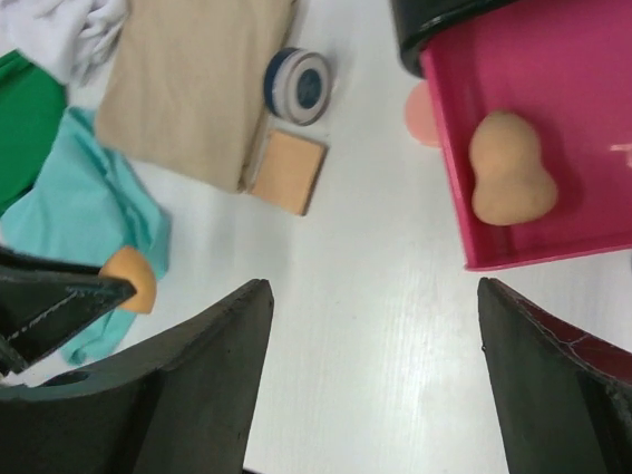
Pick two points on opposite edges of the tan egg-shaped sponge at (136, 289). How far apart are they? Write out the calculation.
True size ≈ 5.1 cm
Endpoints: (116, 254), (149, 313)
Size in pixels = √((149 - 116)² + (313 - 254)²) = 68 px
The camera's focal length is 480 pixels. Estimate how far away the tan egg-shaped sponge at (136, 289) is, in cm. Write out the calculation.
Distance from the camera = focal length · true size / size in pixels = 480 · 5.1 / 68 = 36.0 cm
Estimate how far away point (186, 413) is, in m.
0.085
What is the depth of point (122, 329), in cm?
54.5
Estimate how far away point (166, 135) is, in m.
0.508
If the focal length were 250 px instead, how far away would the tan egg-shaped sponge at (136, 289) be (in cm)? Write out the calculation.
Distance from the camera = focal length · true size / size in pixels = 250 · 5.1 / 68 = 18.8 cm
